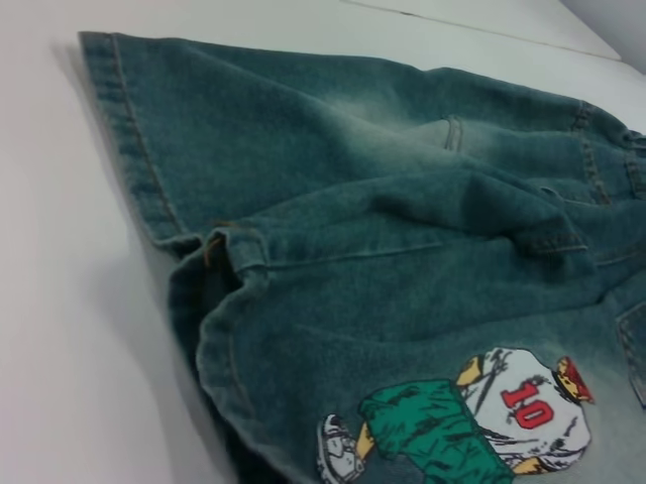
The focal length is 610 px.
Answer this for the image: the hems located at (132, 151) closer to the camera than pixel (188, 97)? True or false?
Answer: True.
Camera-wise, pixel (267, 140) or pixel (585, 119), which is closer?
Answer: Comparing pixel (267, 140) and pixel (585, 119), the smaller distance from the camera belongs to pixel (267, 140).
